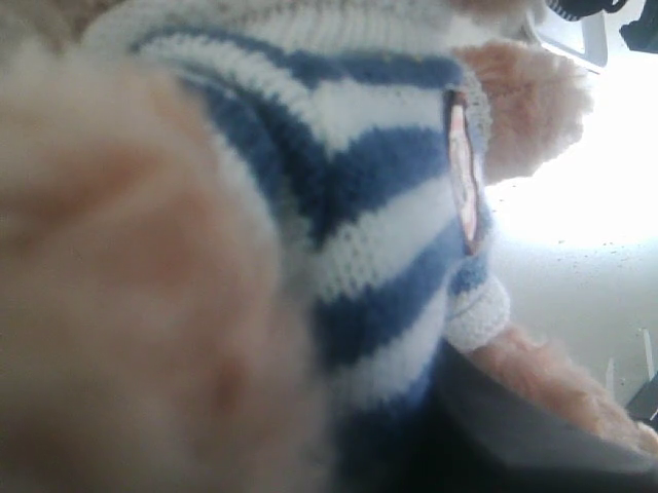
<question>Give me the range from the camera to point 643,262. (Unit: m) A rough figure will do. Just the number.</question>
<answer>0.53</answer>
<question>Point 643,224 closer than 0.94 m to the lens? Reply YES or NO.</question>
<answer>YES</answer>
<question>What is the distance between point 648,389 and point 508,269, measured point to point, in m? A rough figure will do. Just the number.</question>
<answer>0.27</answer>
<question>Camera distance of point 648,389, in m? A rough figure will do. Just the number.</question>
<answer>0.49</answer>
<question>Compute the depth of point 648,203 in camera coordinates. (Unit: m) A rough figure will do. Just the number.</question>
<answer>0.57</answer>
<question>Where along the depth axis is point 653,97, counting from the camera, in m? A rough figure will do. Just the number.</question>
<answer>0.64</answer>
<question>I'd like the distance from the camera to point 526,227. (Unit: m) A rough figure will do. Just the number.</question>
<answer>0.36</answer>
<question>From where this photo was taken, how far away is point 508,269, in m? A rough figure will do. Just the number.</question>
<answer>0.33</answer>
